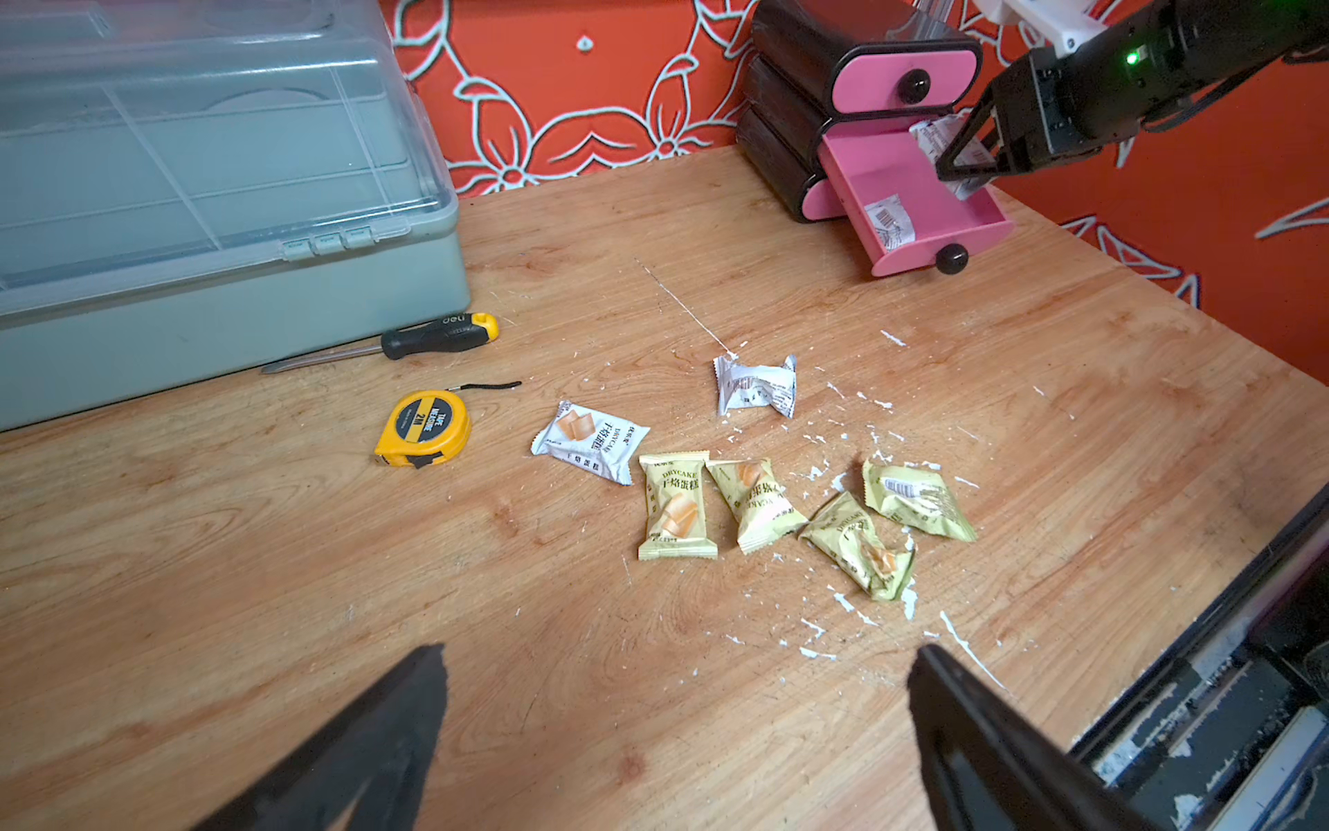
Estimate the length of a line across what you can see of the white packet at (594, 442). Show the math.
Real size ≈ 7.4 cm
Edge pixels: (547, 426), (633, 455)
Size in the image = √((633 − 547)² + (455 − 426)²) = 91 px
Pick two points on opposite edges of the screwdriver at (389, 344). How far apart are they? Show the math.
Real size ≈ 20.0 cm
Edge pixels: (265, 365), (497, 326)
Size in the image = √((497 − 265)² + (365 − 326)²) = 235 px
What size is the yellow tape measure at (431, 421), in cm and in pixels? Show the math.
Real size ≈ 6.0 cm
Edge pixels: (411, 465), (445, 391)
Size in the image = √((445 − 411)² + (465 − 391)²) = 81 px
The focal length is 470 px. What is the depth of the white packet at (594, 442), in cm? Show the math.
Depth = focal length × real size / size in the image = 470 × 7.4 / 91 = 38.2 cm
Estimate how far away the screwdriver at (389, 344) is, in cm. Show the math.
Depth = focal length × real size / size in the image = 470 × 20.0 / 235 = 40.0 cm
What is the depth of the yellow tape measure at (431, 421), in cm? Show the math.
Depth = focal length × real size / size in the image = 470 × 6.0 / 81 = 34.8 cm
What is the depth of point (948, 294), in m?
0.52
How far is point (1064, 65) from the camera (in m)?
0.32
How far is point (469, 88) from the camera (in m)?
0.54
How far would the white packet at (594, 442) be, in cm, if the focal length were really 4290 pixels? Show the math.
Depth = focal length × real size / size in the image = 4290 × 7.4 / 91 = 348.9 cm
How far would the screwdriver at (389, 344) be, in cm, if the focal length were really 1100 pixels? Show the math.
Depth = focal length × real size / size in the image = 1100 × 20.0 / 235 = 93.6 cm
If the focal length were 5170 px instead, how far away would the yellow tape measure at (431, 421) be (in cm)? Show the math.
Depth = focal length × real size / size in the image = 5170 × 6.0 / 81 = 383.0 cm
